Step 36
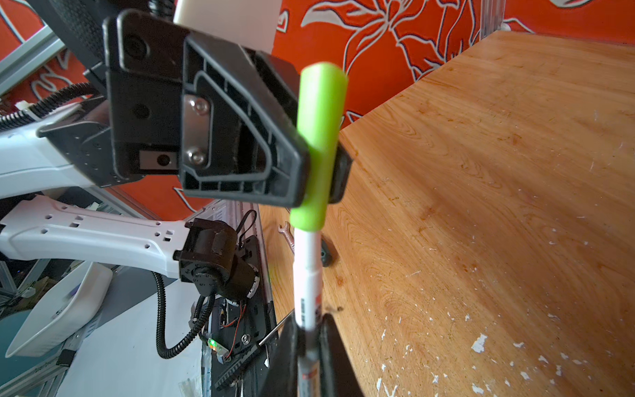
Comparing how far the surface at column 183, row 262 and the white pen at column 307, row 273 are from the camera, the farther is the surface at column 183, row 262.
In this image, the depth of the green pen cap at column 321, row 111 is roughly 59 mm.
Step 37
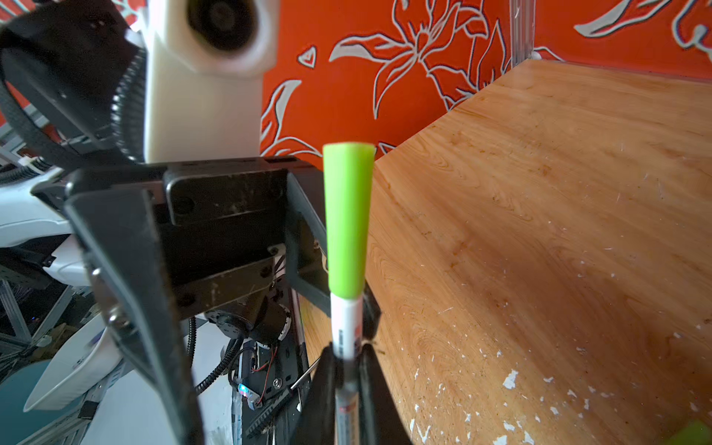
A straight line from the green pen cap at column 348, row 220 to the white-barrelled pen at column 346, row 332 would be 37 mm long.
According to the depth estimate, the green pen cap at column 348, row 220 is 61 mm from the camera.
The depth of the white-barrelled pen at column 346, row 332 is 78 mm.
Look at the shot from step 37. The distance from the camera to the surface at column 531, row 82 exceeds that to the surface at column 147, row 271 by 473 mm.
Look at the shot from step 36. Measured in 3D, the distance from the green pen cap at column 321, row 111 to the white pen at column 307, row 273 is 49 mm.
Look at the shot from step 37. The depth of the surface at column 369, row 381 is 73 mm.
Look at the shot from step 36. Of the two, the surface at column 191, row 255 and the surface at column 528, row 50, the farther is the surface at column 528, row 50.
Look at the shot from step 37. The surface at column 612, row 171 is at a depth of 352 mm.
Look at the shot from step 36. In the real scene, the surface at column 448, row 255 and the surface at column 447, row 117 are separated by 286 mm, point to point.
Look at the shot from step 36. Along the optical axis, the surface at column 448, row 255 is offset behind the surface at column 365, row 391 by 51 mm.
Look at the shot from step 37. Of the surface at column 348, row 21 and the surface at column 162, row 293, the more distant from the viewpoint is the surface at column 348, row 21.
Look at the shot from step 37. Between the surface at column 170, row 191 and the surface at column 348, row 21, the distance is 554 mm.
